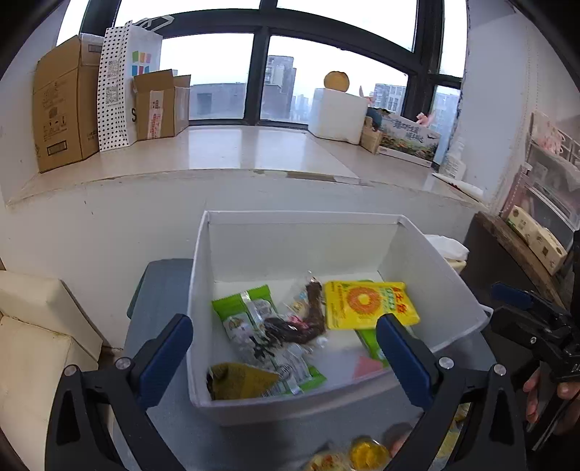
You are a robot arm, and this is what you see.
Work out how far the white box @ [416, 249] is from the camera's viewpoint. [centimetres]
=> 28.4 centimetres
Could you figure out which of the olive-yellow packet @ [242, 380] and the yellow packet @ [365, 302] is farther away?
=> the yellow packet
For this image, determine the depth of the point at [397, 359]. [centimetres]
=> 8.1 centimetres
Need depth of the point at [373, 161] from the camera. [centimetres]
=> 54.2 centimetres
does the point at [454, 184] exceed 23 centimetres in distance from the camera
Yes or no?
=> yes
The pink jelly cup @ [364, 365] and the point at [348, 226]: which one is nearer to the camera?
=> the pink jelly cup @ [364, 365]
